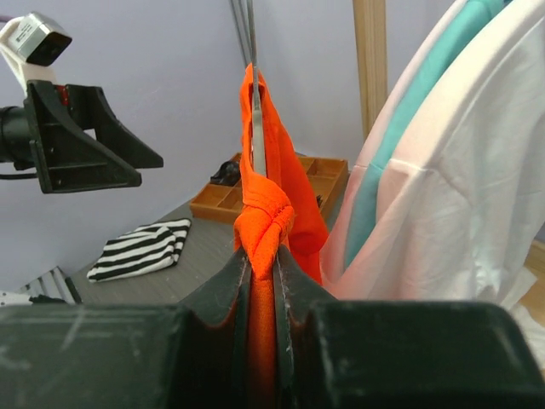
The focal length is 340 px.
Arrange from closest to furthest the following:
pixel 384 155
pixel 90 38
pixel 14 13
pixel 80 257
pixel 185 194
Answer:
pixel 384 155 < pixel 14 13 < pixel 90 38 < pixel 80 257 < pixel 185 194

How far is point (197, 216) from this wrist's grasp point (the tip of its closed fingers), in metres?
0.763

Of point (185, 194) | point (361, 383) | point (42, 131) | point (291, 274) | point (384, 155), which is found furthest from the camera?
point (185, 194)

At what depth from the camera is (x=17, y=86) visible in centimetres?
64.7

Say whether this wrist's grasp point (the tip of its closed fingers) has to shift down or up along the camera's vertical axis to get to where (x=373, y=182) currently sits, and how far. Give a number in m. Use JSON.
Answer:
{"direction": "up", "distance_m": 0.037}

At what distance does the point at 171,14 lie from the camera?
811 millimetres

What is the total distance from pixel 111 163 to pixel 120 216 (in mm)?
657

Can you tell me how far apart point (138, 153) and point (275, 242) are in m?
0.337

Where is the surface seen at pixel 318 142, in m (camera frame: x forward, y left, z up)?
(0.974, -0.148, 0.191)

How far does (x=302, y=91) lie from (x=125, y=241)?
613mm

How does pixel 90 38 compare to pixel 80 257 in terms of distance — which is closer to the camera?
pixel 90 38

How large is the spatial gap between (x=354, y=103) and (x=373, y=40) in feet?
1.106

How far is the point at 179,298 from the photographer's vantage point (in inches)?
27.25

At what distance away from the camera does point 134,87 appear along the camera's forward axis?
2.689 feet

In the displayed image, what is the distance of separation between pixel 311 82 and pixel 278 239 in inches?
32.57

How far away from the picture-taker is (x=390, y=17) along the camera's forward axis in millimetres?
631

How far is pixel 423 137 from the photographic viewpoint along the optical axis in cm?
20.3

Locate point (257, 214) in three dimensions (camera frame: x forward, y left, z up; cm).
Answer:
(12.7, 0.4, -0.2)

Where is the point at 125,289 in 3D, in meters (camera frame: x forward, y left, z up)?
(0.745, 0.319, -0.181)

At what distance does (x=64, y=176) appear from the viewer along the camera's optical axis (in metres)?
0.310

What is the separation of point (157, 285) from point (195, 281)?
0.091 metres

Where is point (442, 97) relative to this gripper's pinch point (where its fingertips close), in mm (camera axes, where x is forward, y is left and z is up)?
(50, -107, 84)

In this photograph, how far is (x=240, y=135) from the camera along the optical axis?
1.075 metres

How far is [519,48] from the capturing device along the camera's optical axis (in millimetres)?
184

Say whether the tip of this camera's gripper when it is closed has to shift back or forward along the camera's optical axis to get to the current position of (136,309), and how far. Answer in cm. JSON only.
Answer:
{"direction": "back", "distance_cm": 11.6}

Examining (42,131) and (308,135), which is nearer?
(42,131)

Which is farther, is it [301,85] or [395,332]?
[301,85]
